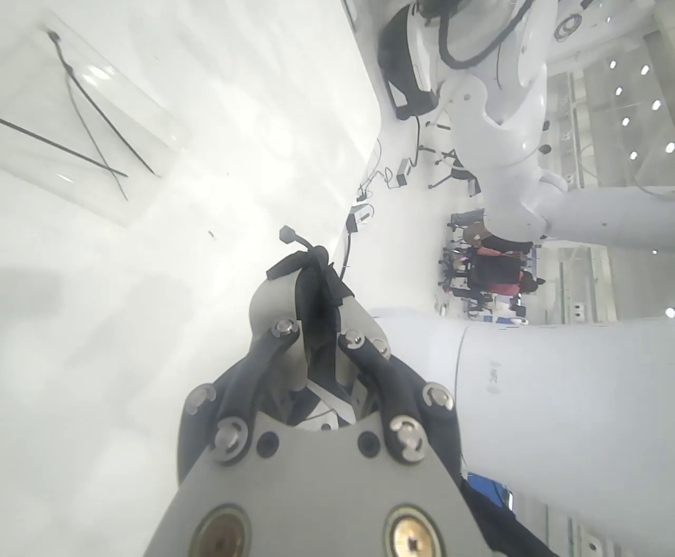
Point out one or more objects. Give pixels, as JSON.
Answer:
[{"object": "clear plastic sheet", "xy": [83, 184]}, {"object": "black zip tie", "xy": [293, 238]}]

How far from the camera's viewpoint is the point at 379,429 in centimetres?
6.2

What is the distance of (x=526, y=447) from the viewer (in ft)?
0.867

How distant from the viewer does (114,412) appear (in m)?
0.209

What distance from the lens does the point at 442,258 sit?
3.790 meters

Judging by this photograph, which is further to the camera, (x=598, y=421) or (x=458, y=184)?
(x=458, y=184)

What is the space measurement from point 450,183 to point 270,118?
4.298 m

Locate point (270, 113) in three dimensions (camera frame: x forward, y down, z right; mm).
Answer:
(329, -228, -75)

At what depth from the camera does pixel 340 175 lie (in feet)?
1.503

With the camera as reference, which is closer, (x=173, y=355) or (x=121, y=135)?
(x=121, y=135)

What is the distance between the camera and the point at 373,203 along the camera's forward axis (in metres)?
1.930

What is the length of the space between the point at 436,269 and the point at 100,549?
12.515 feet

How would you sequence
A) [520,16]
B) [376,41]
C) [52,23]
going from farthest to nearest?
1. [376,41]
2. [520,16]
3. [52,23]

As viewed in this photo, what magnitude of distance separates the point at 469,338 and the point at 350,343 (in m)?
0.325

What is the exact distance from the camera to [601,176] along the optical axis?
3686mm

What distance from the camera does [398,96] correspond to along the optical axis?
2059 millimetres

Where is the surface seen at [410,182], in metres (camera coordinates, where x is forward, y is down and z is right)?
(2.537, -1.013, 0.929)

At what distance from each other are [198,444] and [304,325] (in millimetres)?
55
